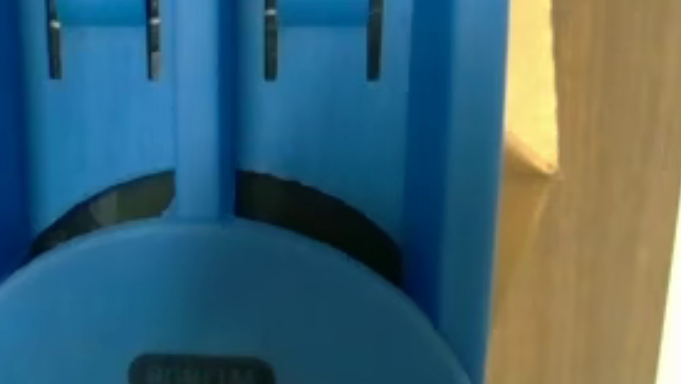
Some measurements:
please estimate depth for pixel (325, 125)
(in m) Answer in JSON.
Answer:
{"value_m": 0.076}
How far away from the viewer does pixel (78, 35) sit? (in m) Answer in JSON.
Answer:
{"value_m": 0.072}
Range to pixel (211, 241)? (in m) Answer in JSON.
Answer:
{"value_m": 0.067}
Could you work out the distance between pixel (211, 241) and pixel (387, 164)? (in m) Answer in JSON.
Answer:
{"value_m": 0.019}
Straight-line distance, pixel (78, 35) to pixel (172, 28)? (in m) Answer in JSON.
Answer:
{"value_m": 0.009}
